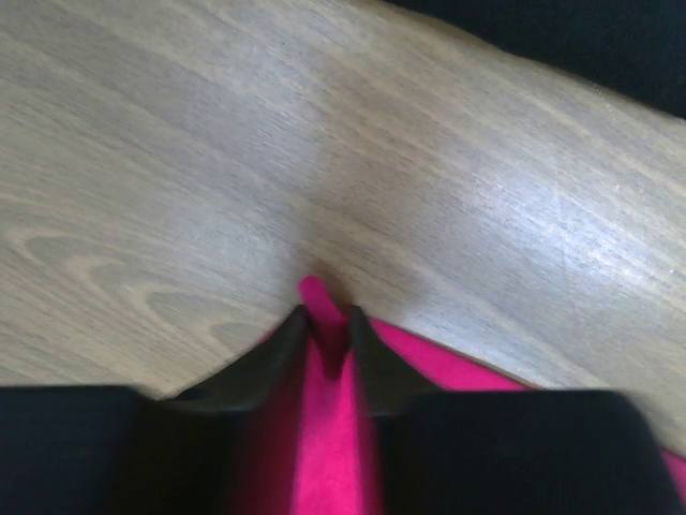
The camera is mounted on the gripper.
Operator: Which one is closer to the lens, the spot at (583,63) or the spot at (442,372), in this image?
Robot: the spot at (583,63)
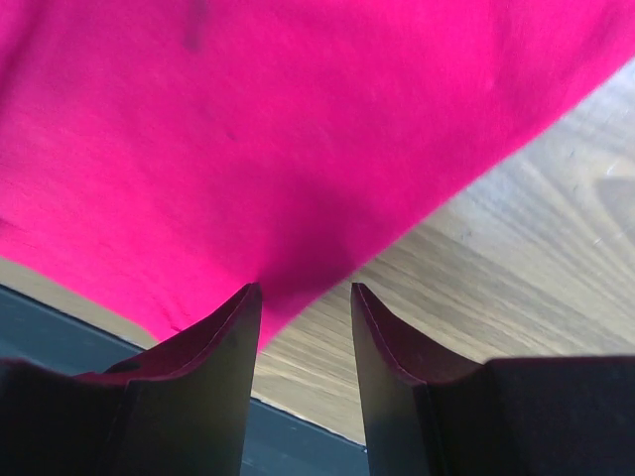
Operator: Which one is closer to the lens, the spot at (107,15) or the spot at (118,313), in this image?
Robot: the spot at (107,15)
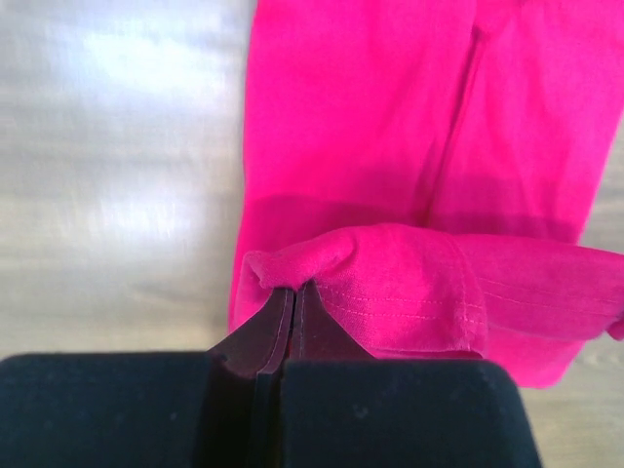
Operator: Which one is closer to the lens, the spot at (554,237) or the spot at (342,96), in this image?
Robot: the spot at (342,96)
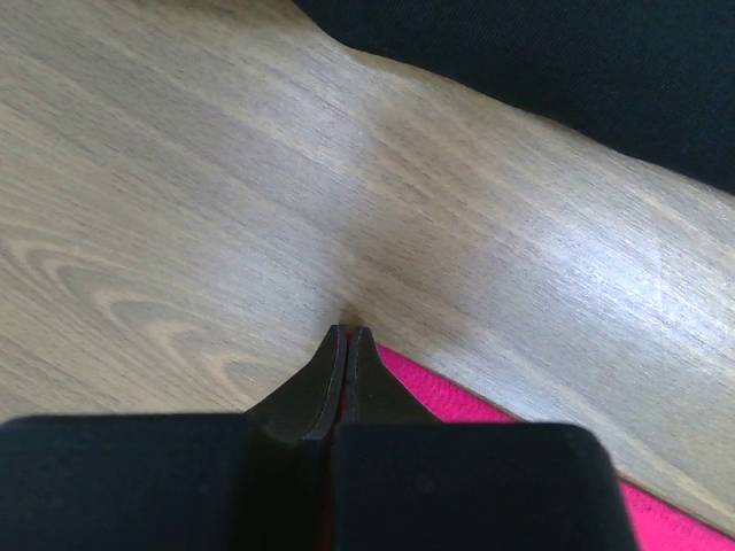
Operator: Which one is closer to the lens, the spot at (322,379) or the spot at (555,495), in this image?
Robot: the spot at (555,495)
